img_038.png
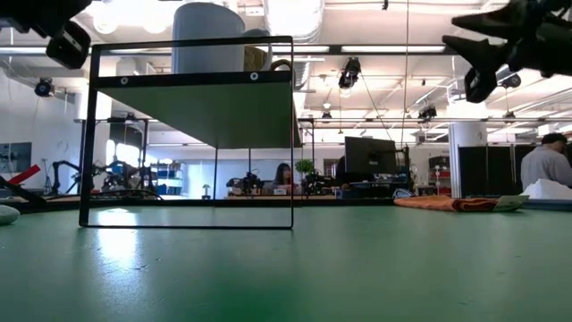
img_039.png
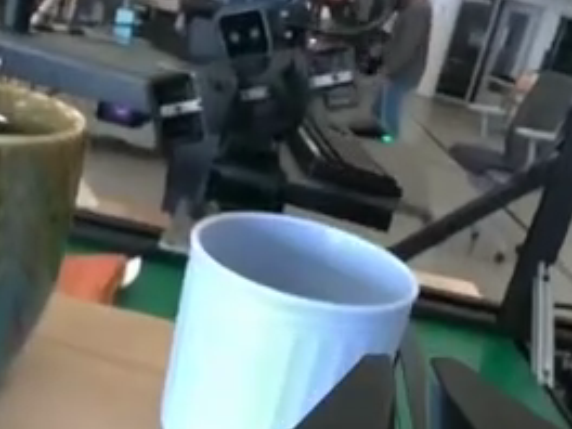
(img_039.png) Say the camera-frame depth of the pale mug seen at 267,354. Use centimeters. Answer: The pale mug seen at 267,354 sits about 25 centimetres away.
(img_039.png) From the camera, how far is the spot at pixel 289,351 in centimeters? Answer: Maybe 25 centimetres.
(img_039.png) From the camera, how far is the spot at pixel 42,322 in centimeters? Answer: About 38 centimetres from the camera.
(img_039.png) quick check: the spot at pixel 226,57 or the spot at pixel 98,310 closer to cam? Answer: Looks like the spot at pixel 98,310.
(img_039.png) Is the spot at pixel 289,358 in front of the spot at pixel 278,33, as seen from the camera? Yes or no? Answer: Yes
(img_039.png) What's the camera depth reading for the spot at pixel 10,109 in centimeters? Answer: Approximately 32 centimetres.
